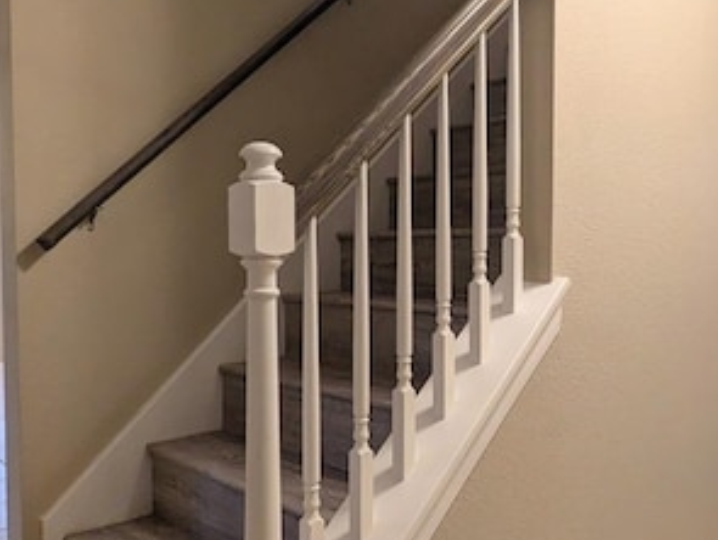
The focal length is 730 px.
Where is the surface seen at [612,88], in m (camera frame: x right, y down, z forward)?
(0.63, -0.45, 1.83)

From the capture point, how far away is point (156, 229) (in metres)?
2.28

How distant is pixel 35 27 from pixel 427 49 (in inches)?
45.6

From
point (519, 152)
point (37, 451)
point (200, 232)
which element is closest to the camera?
point (519, 152)

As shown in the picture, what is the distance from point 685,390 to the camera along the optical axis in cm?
212

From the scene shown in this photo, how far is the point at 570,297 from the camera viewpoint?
1.73m

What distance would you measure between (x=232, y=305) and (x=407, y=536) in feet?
4.21

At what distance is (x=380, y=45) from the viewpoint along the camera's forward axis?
9.59ft

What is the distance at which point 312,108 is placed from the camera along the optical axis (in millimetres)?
2694

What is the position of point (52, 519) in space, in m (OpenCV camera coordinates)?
(-0.85, 0.69, 2.02)

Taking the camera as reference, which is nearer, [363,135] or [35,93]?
[363,135]

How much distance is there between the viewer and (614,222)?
184 centimetres

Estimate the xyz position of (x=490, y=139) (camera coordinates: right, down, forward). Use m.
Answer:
(0.46, -0.45, 2.54)

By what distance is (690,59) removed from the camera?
2.09 m

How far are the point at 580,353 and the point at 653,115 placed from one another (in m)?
0.70

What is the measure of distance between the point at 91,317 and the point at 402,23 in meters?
1.73

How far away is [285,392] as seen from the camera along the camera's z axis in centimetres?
208

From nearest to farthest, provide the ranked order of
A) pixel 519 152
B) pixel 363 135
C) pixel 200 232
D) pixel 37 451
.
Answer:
pixel 363 135, pixel 519 152, pixel 37 451, pixel 200 232

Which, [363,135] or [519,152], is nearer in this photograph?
[363,135]

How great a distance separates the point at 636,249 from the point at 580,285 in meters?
0.27

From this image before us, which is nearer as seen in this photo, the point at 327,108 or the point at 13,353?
the point at 13,353

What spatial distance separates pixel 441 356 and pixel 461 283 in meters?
0.83

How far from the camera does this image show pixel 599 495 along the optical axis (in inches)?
72.3
